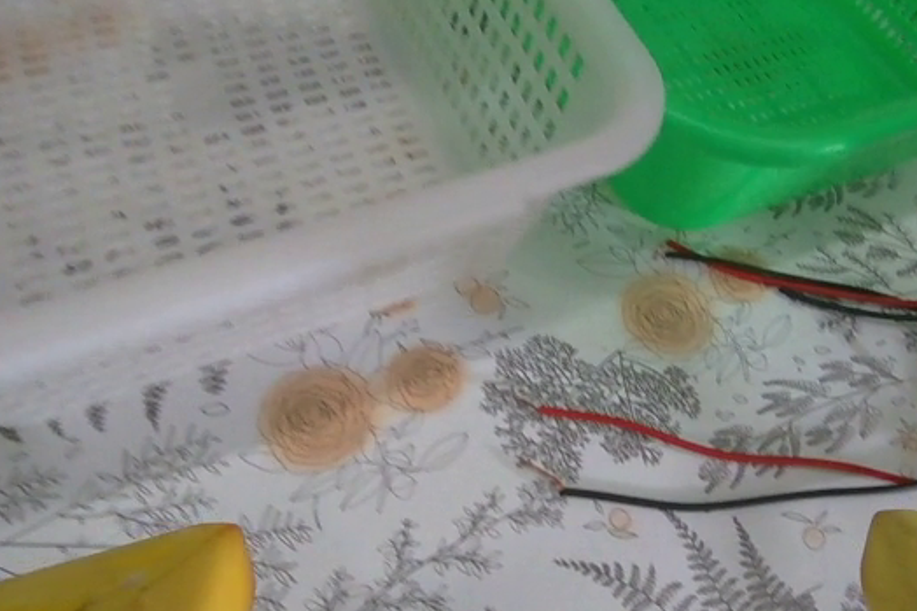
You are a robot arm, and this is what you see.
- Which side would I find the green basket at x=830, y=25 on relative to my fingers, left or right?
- Right.
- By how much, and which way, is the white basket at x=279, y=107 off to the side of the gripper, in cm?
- 12.6cm left.
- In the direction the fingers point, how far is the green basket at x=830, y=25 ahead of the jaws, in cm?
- Around 36.4cm.
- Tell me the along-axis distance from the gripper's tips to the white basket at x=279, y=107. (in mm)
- Around 254mm.
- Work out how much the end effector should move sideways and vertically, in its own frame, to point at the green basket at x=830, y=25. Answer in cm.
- 16.7cm right, then 4.4cm up.
